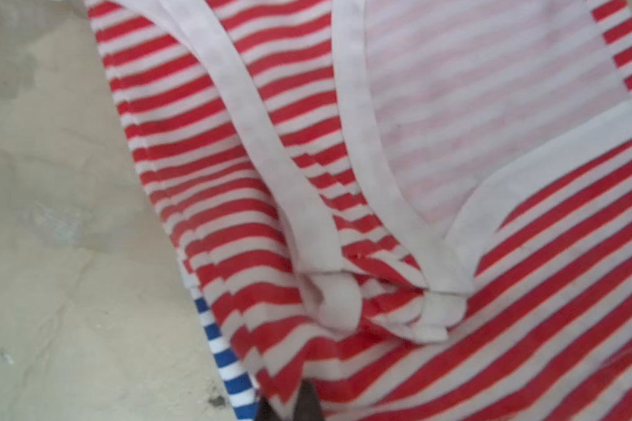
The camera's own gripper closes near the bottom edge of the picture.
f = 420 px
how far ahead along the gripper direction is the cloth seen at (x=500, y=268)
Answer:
Looks like 0.061 m.
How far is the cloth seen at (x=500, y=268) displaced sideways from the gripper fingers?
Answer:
Approximately 0.077 m right.
